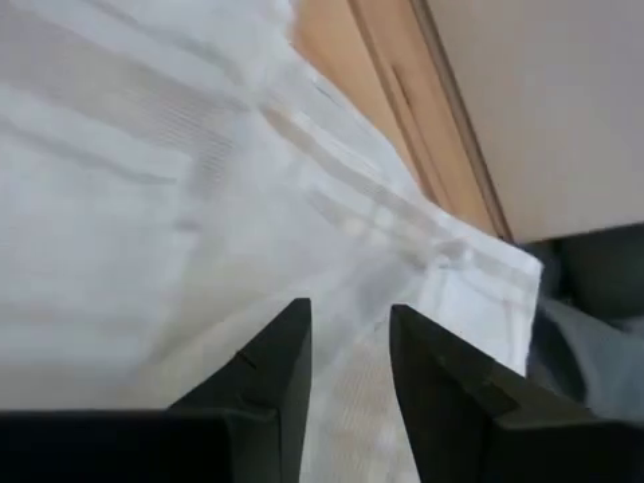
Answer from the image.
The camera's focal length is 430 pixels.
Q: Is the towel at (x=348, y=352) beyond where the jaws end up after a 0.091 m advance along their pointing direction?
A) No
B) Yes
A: A
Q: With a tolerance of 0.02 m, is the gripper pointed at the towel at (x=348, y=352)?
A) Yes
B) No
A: B
